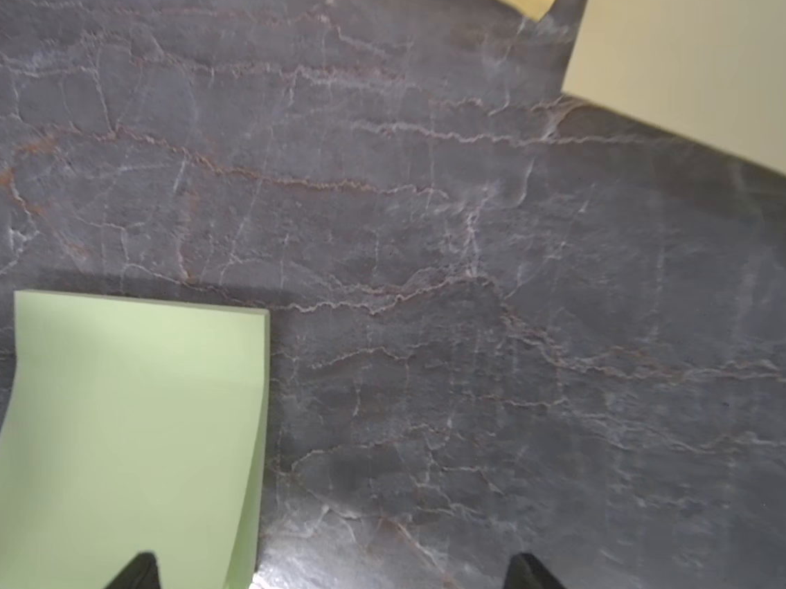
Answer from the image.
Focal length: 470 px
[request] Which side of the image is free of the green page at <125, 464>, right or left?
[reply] Right.
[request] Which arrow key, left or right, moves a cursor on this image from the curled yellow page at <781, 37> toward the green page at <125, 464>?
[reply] Left.
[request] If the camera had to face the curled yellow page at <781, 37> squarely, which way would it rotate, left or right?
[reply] Right.
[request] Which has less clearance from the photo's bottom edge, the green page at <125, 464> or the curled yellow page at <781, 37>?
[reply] The green page.
